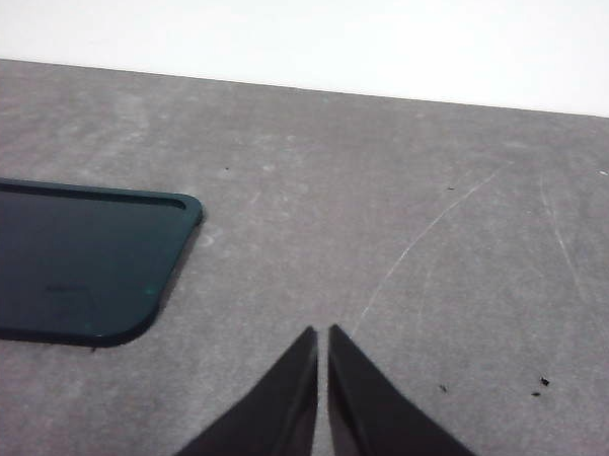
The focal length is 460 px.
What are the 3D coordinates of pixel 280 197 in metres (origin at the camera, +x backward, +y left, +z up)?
(-0.417, 0.022, 0.028)

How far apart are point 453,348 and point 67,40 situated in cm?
68.2

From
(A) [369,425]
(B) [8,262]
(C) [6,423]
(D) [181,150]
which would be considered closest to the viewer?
(A) [369,425]

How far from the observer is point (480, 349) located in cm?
27.8

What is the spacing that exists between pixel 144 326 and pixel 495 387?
0.204m

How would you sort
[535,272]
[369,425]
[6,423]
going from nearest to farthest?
1. [369,425]
2. [6,423]
3. [535,272]

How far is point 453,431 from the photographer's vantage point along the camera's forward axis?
0.229 m

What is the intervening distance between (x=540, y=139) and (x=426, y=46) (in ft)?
0.671

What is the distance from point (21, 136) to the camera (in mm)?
481

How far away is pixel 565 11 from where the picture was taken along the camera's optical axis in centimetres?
61.1

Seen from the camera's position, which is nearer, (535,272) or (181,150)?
(535,272)

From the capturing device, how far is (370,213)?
0.404 meters

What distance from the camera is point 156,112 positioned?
0.566 metres

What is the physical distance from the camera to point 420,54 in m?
0.654

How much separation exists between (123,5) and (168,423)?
0.610 metres

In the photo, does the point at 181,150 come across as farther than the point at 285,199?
Yes

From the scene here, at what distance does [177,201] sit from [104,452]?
21.4 centimetres

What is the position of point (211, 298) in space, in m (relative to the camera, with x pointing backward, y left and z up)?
(-0.300, 0.061, -0.046)

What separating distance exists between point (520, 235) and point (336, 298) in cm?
18.9

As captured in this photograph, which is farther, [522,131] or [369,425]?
[522,131]

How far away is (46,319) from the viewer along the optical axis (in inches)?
10.58

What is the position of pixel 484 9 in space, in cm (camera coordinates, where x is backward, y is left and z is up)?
(-61.7, -24.4, 29.6)

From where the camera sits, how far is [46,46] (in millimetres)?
682
